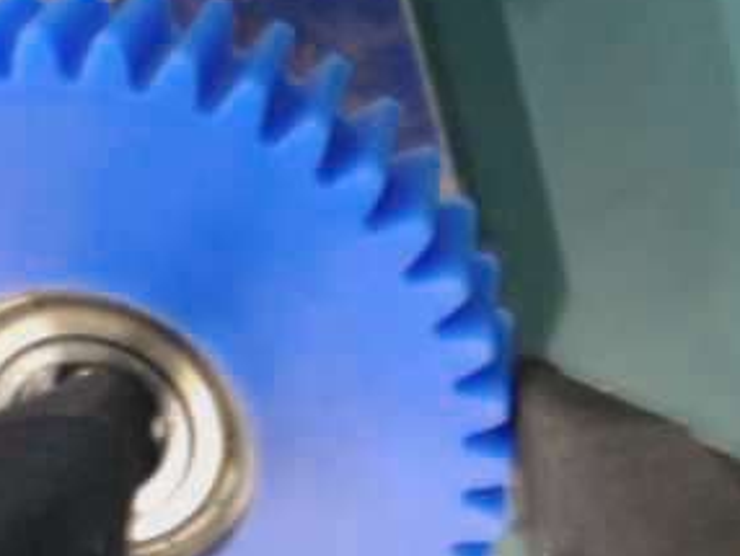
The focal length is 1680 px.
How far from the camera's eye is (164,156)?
14.5 centimetres

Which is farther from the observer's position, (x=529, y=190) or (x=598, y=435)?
(x=529, y=190)

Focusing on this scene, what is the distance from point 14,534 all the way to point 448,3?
0.142 m

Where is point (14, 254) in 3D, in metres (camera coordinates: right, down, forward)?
(-0.032, -0.002, 0.151)

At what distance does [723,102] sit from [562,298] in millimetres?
37

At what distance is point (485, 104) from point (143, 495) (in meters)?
0.098

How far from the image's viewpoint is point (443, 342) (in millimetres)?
150

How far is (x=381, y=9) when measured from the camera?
22.1 centimetres

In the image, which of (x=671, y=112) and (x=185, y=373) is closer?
(x=185, y=373)

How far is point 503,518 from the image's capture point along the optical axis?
0.518 ft

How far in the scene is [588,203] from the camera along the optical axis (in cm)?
24.3

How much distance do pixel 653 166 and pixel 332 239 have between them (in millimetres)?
104

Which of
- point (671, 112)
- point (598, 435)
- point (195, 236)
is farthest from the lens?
point (671, 112)

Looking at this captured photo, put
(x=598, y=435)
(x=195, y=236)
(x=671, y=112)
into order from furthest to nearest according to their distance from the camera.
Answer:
(x=671, y=112)
(x=195, y=236)
(x=598, y=435)

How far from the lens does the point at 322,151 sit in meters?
0.145

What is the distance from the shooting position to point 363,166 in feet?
0.476

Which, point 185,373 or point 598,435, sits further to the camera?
point 185,373

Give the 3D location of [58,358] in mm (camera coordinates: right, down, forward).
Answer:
(-29, 7, 156)

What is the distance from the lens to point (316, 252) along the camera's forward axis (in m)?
0.148

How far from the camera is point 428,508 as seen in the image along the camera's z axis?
0.516ft

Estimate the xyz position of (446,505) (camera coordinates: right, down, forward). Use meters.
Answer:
(0.007, 0.021, 0.157)

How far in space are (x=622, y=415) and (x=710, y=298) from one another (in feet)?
0.392

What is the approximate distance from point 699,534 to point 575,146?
0.140 meters
